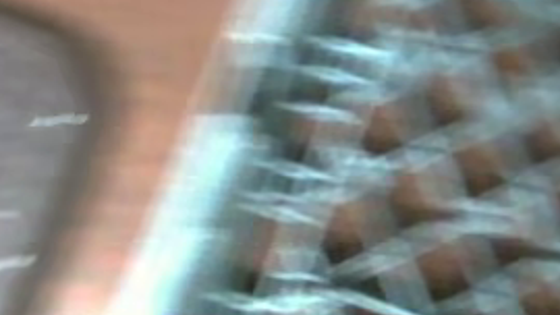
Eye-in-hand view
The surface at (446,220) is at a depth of 33 cm.
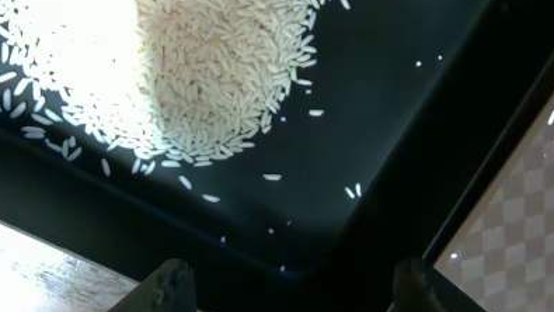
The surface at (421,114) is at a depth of 20 cm.
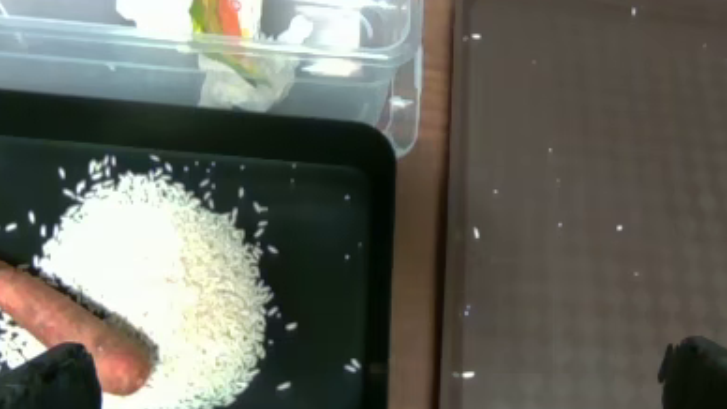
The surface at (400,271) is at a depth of 36 cm.
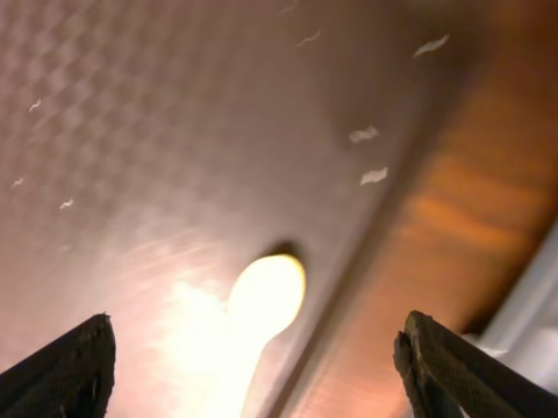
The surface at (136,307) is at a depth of 24 cm.
